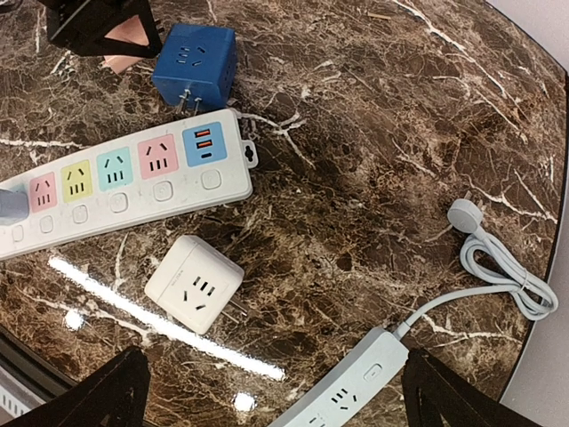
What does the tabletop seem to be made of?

Polished brown marble or a marble-look material

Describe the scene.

Several electrical items lie on a shiny brown marble-patterned surface. A white power strip with colorful socket panels is on the left, with a blue cube adapter above it and a white cube adapter below. Another white power strip with a coiled cord is at the lower right, and dark gripper parts show at the edges.

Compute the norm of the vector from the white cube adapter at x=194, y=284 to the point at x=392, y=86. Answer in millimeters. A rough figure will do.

The white cube adapter at x=194, y=284 and the point at x=392, y=86 sit about 277 mm from each other.

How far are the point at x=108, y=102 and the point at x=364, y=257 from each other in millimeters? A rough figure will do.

The distance separating the point at x=108, y=102 and the point at x=364, y=257 is roughly 303 mm.

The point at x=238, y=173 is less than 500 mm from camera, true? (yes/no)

yes

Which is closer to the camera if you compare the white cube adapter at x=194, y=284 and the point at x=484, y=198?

Weighing the white cube adapter at x=194, y=284 against the point at x=484, y=198 for camera distance, the nearer is the white cube adapter at x=194, y=284.

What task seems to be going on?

Handling or sorting power strips and plug adapters

